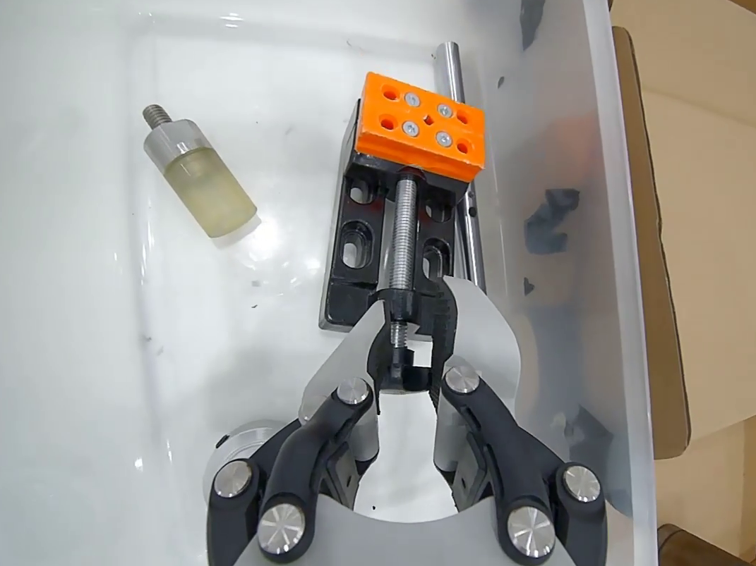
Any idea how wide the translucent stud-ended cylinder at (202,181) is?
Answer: ~2.4 centimeters
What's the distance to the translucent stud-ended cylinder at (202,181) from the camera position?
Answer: ~14.4 centimeters
